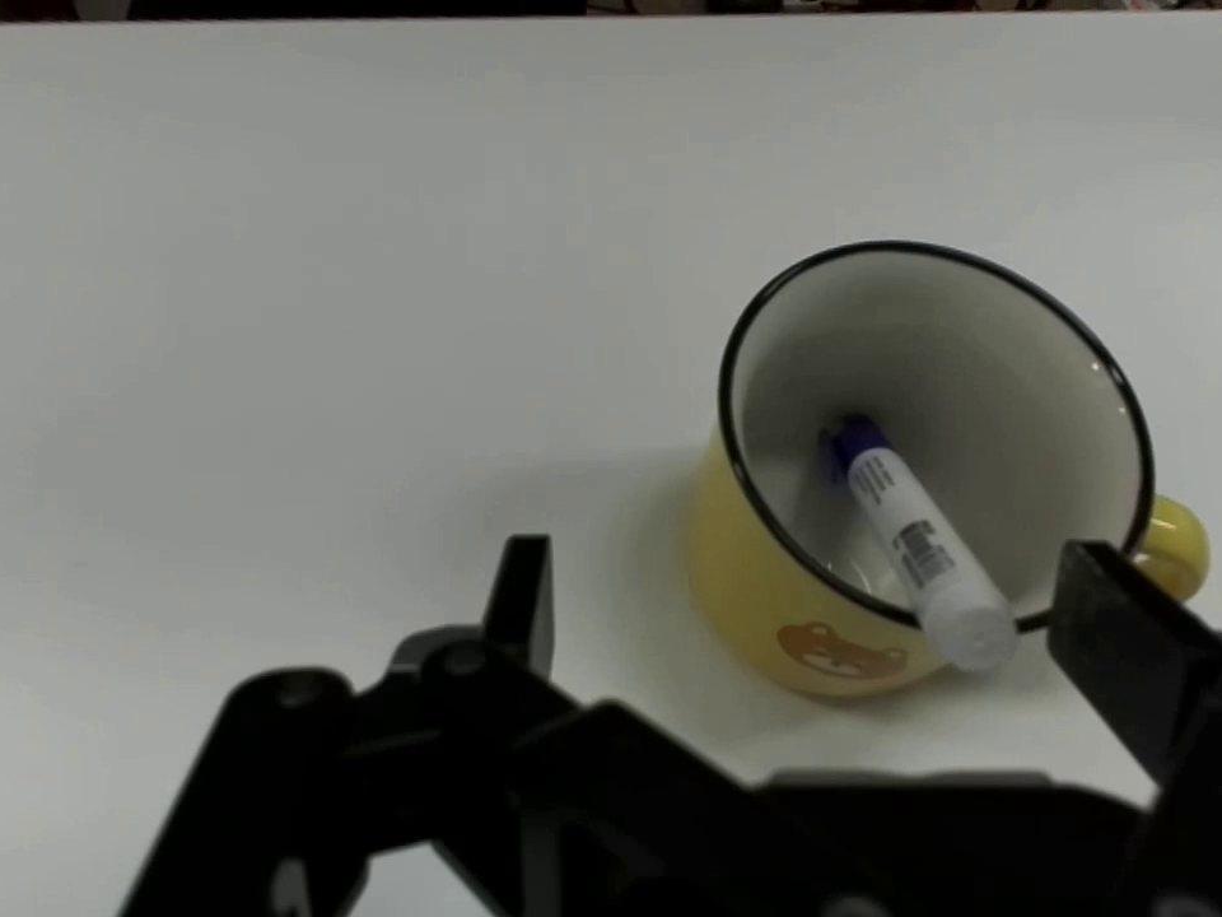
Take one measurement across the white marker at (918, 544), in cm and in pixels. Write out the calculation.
Actual size ≈ 1.4 cm
Edges: (892, 564), (948, 523)
Apparent size = √((948 − 892)² + (564 − 523)²) = 69 px
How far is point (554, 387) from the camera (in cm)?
29.5
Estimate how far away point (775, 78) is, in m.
0.367
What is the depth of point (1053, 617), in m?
0.163
